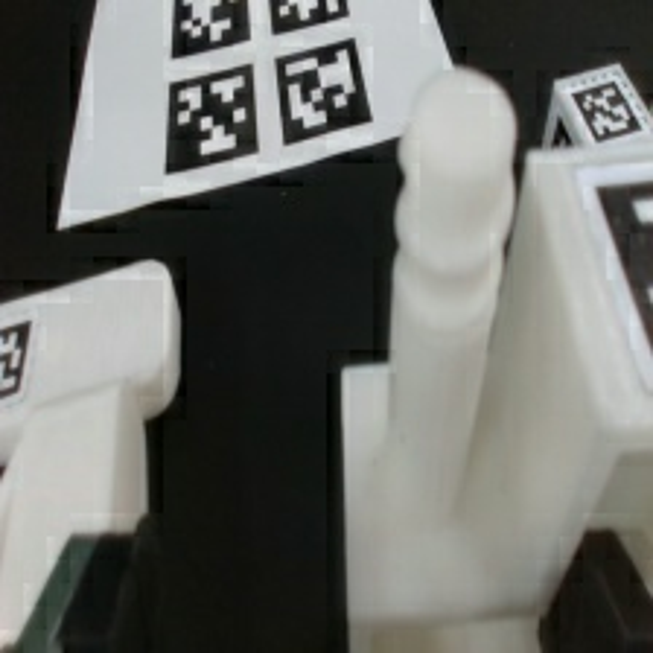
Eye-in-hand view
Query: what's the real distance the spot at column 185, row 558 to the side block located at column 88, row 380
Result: 1.9 inches.
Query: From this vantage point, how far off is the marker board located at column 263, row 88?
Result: 10.3 inches.
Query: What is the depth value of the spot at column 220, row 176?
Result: 9.2 inches.
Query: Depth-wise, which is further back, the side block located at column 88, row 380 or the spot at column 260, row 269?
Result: The spot at column 260, row 269.
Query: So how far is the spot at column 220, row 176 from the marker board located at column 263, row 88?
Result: 1.8 inches.
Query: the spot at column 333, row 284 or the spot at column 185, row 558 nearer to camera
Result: The spot at column 185, row 558.
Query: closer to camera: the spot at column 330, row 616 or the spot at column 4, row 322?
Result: The spot at column 330, row 616.
